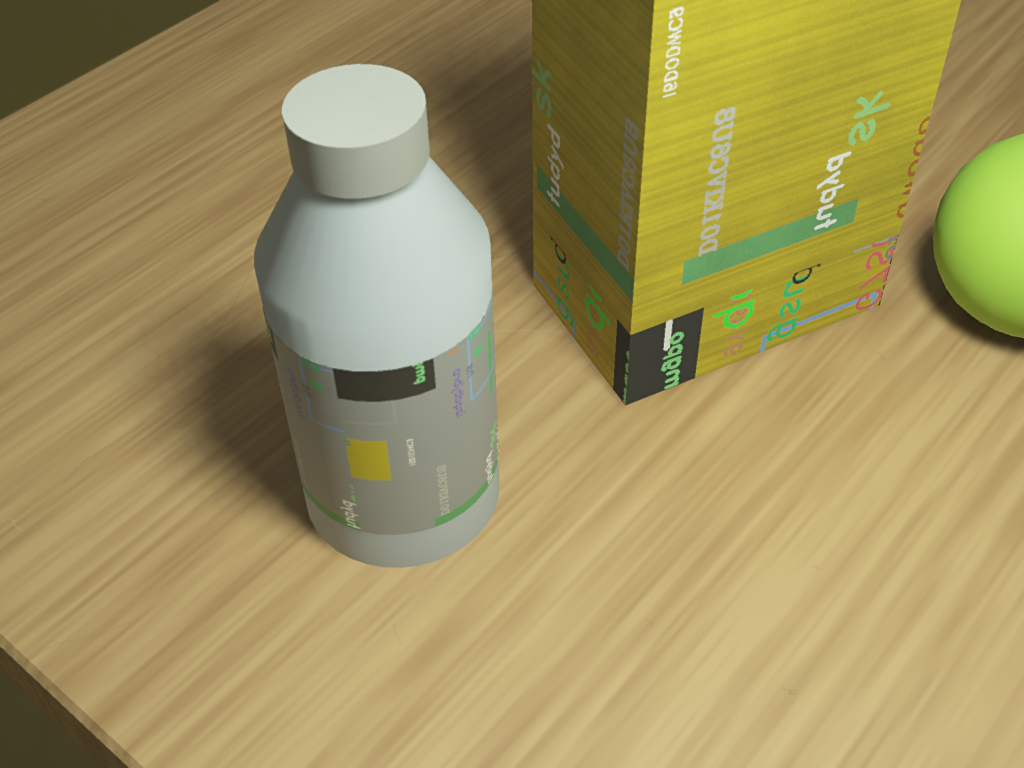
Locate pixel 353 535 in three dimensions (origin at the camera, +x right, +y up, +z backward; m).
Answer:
(-0.042, -0.040, -0.335)

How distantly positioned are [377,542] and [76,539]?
0.282 ft

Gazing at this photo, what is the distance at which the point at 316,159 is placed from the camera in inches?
10.25

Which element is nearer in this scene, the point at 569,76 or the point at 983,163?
the point at 569,76

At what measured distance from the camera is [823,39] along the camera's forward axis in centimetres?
31.4

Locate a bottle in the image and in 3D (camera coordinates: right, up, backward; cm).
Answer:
[381, 323], at (-2.8, 1.3, -27.6)

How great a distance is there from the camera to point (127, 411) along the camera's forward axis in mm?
382

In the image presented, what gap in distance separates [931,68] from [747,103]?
60 mm

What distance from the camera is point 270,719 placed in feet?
1.024

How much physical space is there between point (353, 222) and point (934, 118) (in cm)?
28.9

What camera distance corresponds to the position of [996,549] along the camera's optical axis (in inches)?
13.50

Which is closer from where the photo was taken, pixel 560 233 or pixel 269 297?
pixel 269 297

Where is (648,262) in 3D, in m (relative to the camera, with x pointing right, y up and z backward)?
(0.036, 0.032, -0.340)

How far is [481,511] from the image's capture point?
1.129ft

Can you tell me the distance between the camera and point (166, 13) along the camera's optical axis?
2.235 m

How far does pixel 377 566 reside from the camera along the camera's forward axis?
34.3cm

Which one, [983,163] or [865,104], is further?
[983,163]

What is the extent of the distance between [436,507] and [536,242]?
0.109 meters
